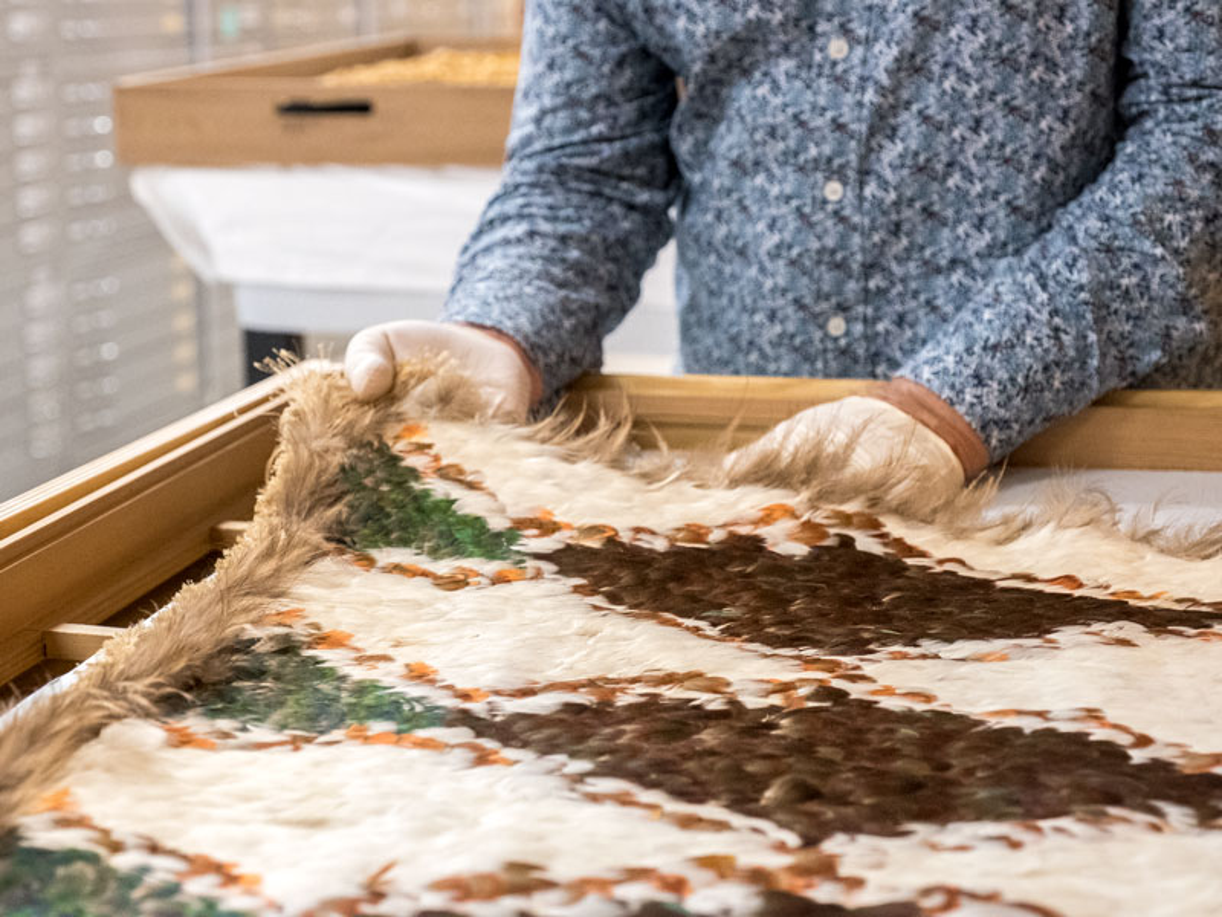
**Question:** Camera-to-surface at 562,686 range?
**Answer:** 1.2m.

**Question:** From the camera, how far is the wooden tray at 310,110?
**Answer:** Around 2.3m.

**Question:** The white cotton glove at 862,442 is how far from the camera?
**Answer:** 1.4m, roughly.

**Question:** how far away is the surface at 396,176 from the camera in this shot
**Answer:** Maybe 2.3m.

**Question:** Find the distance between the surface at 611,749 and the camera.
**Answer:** Around 1.2m.

